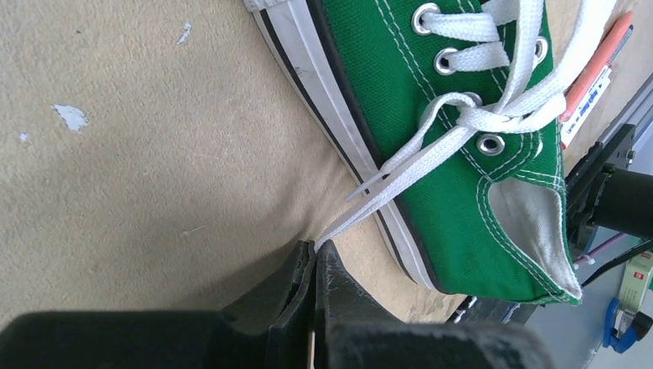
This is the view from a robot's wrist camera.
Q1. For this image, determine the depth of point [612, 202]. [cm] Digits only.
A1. 34.7

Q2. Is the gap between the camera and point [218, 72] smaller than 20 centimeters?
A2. Yes.

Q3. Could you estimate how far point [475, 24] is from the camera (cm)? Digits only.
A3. 10.5

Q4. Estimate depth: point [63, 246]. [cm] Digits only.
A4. 9.9

